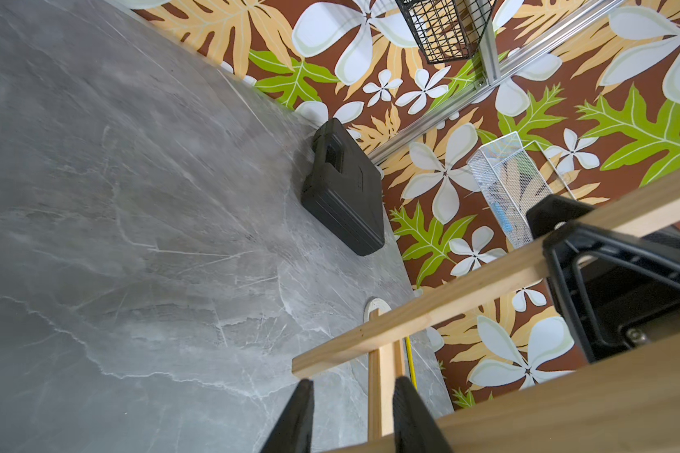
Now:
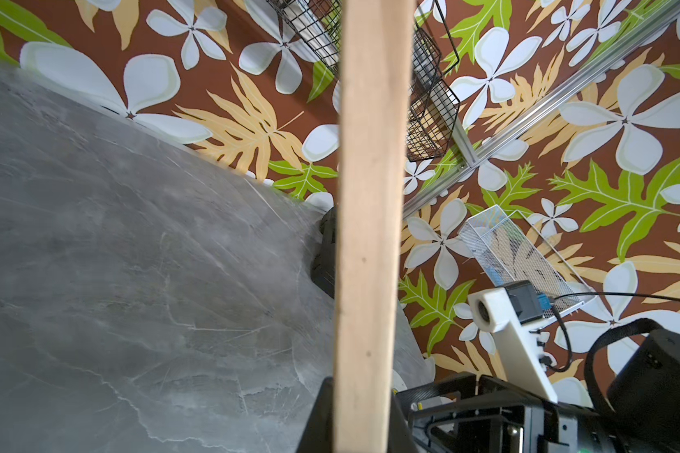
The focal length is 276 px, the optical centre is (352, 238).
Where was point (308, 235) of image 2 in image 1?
[298, 151]
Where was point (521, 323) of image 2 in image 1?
moved
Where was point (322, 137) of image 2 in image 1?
[319, 22]
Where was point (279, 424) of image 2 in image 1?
[263, 355]
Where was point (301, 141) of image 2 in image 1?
[290, 25]
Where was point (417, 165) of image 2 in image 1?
[429, 76]
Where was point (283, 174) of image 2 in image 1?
[269, 72]
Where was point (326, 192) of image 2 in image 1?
[321, 101]
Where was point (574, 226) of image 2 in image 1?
[595, 163]
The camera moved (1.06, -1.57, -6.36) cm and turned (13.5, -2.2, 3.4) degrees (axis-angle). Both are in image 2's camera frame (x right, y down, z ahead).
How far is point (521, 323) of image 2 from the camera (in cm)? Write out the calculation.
In image 1: it moved, so can't triangulate
Estimated depth ≈ 22.5 cm
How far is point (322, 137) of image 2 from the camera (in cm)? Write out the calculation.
In image 1: (319, 22)
Lens distortion: small, but non-square pixels can throw off triangulation
Estimated depth ≈ 60.5 cm
